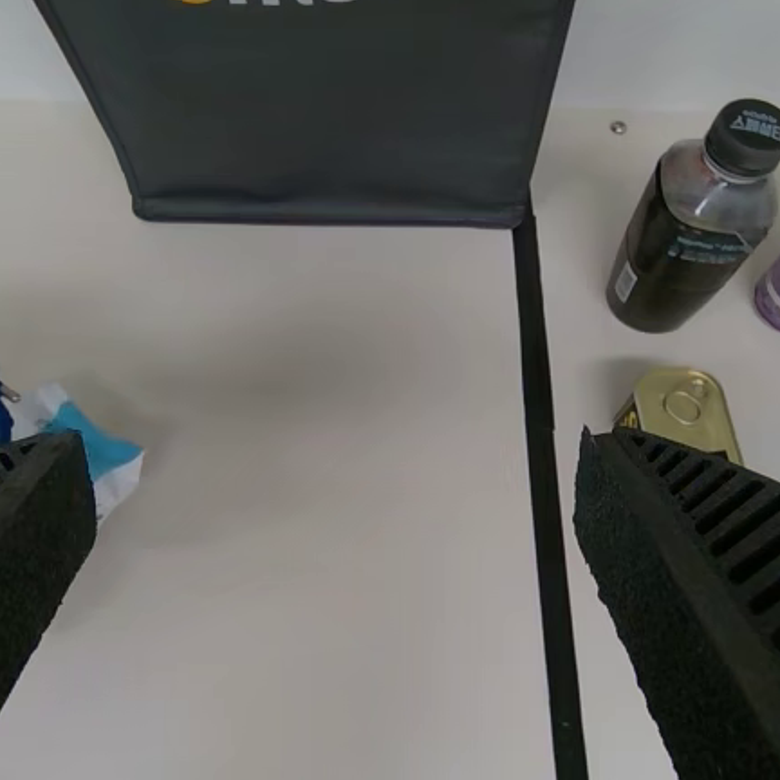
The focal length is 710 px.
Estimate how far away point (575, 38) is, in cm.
53.8
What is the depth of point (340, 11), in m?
0.38
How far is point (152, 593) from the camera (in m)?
0.42
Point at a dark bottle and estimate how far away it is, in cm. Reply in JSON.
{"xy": [706, 206], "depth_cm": 39.5}
